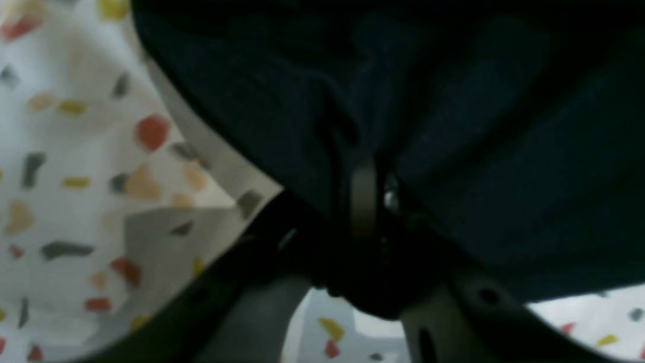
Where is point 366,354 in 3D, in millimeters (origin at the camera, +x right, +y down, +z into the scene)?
(20, 76, 138)

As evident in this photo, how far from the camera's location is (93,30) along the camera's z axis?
0.135m

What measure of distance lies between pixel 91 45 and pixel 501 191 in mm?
172

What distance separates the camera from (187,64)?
12.4cm

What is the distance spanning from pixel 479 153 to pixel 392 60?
0.049 metres

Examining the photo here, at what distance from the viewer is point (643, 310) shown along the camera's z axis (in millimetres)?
133

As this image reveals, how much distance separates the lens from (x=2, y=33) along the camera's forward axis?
0.438ft

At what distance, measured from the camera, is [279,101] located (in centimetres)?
12.1

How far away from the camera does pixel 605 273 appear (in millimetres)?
123

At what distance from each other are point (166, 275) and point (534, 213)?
0.507 ft

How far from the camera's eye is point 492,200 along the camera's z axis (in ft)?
0.399

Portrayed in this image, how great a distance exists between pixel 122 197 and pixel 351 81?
0.343 ft

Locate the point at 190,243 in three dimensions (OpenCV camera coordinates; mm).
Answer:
(-55, 26, 140)

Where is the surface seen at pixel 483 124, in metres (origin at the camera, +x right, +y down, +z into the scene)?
(0.063, -0.022, 0.121)

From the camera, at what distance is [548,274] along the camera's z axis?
12.4 centimetres

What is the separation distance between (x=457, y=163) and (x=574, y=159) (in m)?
0.048

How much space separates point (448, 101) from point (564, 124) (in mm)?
48

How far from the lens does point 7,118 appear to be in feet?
0.446
